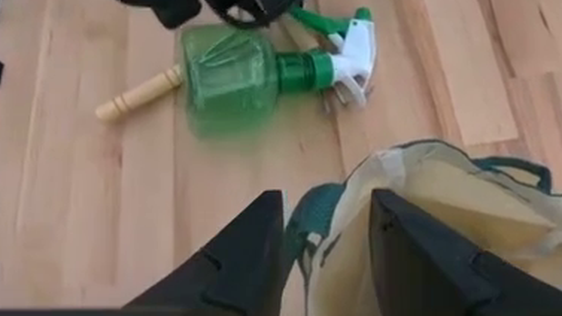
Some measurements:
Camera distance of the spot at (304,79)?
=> about 15 in
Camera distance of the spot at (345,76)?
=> about 15 in
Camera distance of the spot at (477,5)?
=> about 16 in
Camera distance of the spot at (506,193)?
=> about 9 in
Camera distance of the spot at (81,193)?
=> about 16 in
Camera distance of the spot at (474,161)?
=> about 9 in
